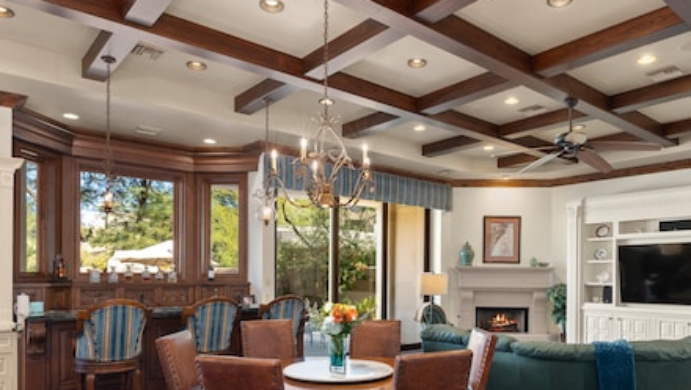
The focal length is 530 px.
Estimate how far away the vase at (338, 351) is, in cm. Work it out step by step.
Opposite edges: (339, 334), (337, 374)
Actual size ≈ 24.8 cm
Size in the image = √((339 - 337)² + (374 - 334)²) = 40 px
Distance = focal length · actual size / size in the image = 530 · 24.8 / 40 = 328.6 cm
